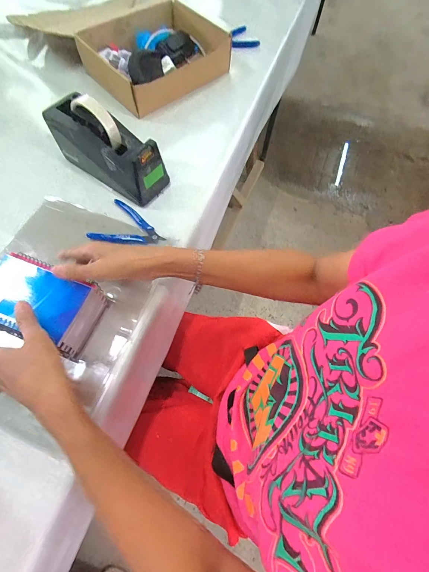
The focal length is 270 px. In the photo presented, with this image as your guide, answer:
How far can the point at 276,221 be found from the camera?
58.78 inches

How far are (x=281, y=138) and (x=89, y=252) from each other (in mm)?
1580

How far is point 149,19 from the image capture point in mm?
656

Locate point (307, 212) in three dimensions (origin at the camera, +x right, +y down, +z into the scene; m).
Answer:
(0.519, -0.415, 1.526)

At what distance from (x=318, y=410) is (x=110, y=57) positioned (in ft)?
2.278

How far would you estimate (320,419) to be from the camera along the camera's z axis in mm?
224

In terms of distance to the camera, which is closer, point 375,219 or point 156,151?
point 156,151

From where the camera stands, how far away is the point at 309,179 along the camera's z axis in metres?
1.691

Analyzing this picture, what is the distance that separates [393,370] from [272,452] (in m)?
0.122

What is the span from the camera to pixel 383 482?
0.156 meters

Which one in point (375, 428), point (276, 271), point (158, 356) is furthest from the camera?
point (158, 356)

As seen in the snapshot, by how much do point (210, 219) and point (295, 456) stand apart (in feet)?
1.418

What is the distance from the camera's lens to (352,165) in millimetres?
1551

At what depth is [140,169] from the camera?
1.384ft

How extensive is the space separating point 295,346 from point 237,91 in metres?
0.621

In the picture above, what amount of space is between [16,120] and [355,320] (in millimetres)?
721

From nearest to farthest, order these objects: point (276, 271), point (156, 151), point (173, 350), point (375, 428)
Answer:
point (375, 428), point (276, 271), point (156, 151), point (173, 350)

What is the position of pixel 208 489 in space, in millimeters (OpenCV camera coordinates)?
(-10, 338, 453)

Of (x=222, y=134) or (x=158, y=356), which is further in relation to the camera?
(x=222, y=134)

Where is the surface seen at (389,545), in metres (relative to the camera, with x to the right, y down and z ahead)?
(0.091, 0.135, 0.141)

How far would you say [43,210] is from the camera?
45.6cm

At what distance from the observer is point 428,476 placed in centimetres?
14.0

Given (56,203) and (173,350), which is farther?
(173,350)
